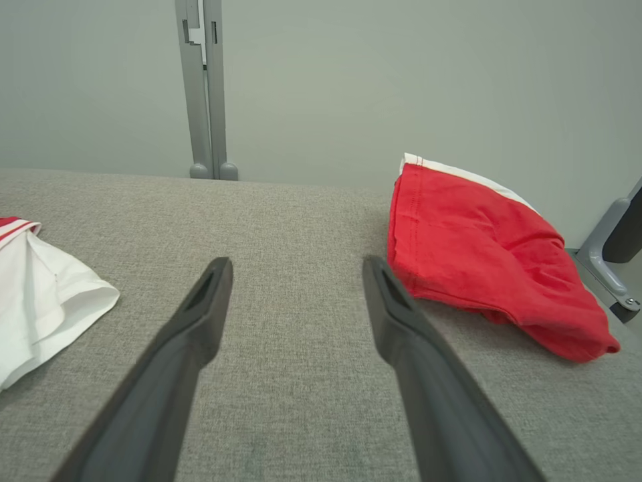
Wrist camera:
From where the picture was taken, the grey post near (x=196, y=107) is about 59cm away.
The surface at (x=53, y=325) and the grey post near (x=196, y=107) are 52cm apart.
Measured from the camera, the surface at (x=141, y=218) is 28cm away.
